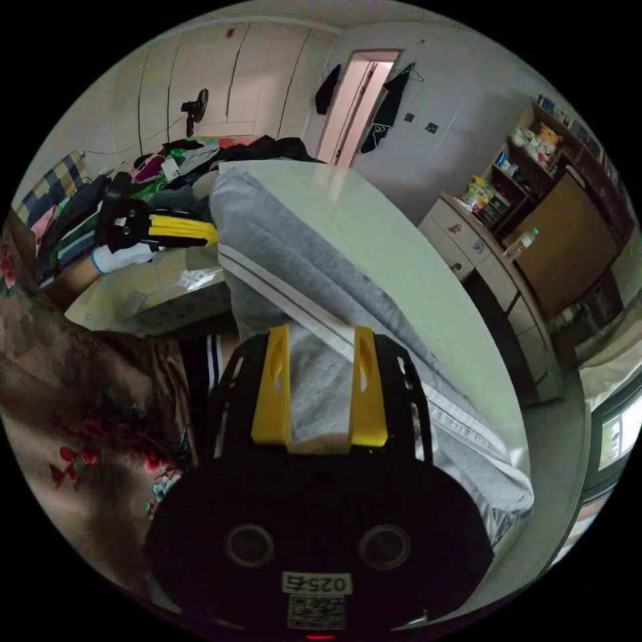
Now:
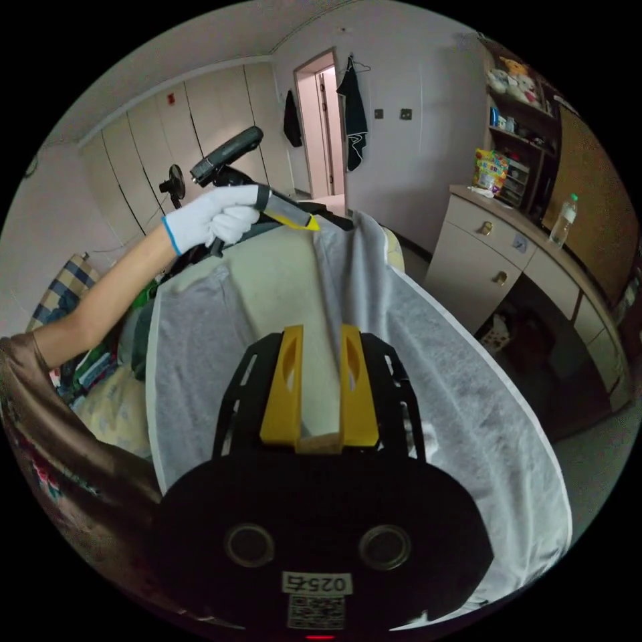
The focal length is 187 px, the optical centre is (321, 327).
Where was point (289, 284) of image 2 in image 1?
[340, 190]
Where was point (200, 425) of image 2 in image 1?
[289, 224]
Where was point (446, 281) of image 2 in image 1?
hidden
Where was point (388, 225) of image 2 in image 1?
hidden
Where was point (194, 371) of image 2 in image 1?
[281, 203]
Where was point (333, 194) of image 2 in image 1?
[335, 165]
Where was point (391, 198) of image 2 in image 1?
[388, 187]
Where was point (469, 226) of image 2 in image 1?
[444, 224]
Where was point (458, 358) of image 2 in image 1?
[427, 250]
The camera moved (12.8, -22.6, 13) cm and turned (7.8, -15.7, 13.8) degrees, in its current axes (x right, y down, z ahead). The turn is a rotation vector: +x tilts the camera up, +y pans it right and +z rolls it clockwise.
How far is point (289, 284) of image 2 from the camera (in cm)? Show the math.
Same point in image 1: (340, 190)
Lens distortion: too large to triangulate
Estimated depth ≈ 27.6 cm
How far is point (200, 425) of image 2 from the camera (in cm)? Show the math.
Same point in image 1: (289, 224)
Lens distortion: too large to triangulate
Estimated depth ≈ 16.7 cm
